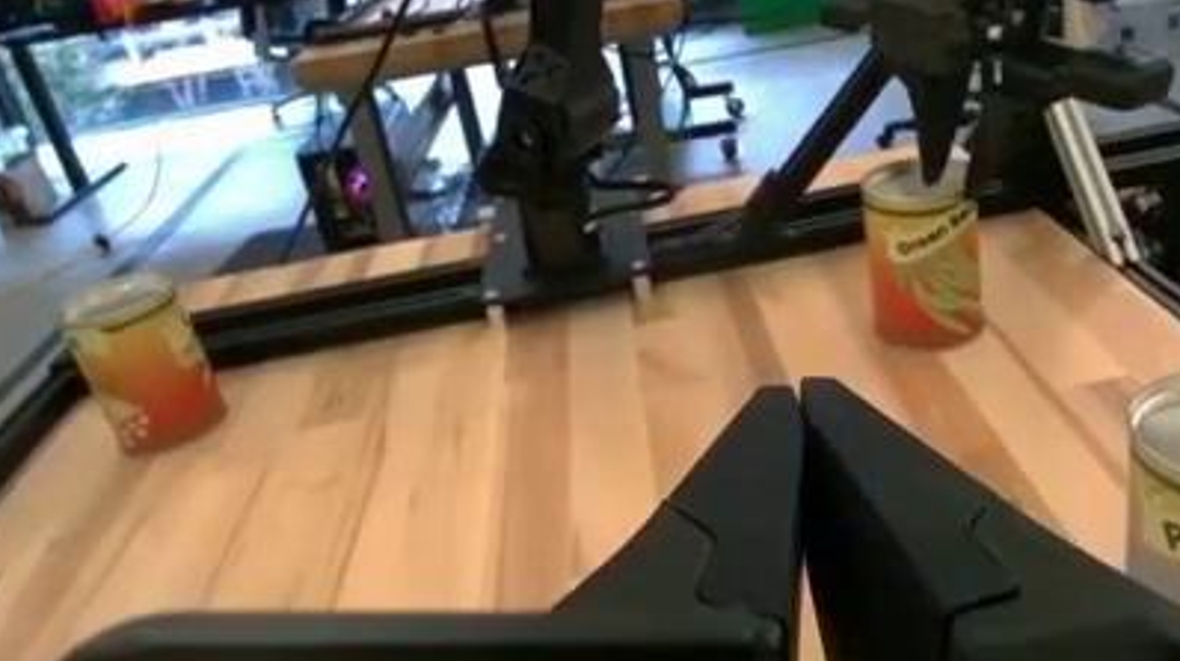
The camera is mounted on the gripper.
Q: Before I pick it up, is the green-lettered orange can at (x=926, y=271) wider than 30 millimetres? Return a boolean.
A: true
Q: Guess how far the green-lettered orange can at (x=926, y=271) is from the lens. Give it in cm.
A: I'd say 55.5 centimetres.
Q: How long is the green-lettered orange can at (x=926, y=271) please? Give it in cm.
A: around 11.1 centimetres
